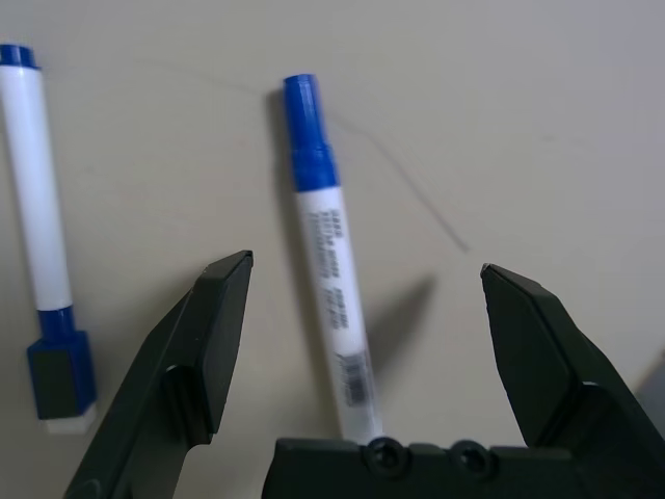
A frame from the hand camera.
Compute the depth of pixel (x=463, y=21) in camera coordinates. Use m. Roughly 0.137 m.
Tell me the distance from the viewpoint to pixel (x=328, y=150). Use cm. Roughly 13.5 cm.
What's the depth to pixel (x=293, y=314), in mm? Roughly 148 mm.
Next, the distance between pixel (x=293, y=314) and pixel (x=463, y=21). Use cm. Roughly 11.6 cm.
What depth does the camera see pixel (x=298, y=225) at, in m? Roughly 0.144 m.
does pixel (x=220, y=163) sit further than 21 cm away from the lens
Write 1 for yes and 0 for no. 0
